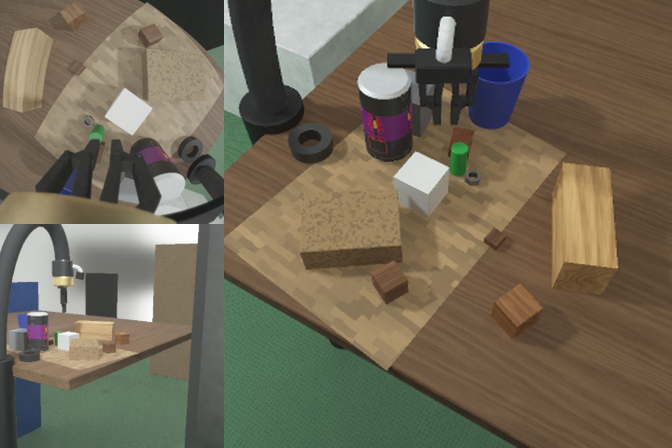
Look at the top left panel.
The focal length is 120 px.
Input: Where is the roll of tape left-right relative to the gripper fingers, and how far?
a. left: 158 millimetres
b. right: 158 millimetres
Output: b
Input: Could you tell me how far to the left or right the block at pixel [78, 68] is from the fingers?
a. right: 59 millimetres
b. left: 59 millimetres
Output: b
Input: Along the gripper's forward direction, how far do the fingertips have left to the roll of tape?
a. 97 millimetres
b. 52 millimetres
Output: a
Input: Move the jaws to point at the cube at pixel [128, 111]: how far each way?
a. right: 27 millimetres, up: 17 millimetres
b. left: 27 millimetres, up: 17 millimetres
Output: a
